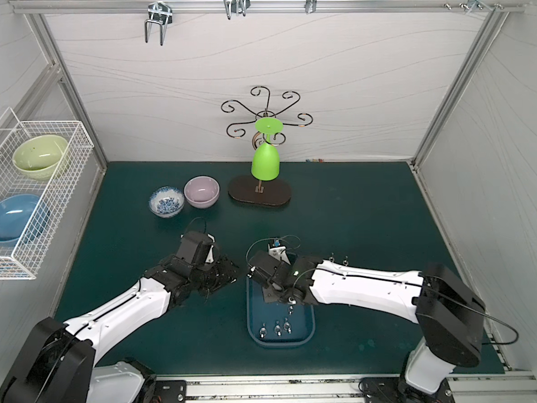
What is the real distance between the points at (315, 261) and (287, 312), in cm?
31.3
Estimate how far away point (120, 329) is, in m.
0.501
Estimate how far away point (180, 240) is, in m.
0.680
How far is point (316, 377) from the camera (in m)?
0.786
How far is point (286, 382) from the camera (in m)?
0.786
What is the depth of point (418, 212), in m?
1.124
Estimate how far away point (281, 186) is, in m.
1.138
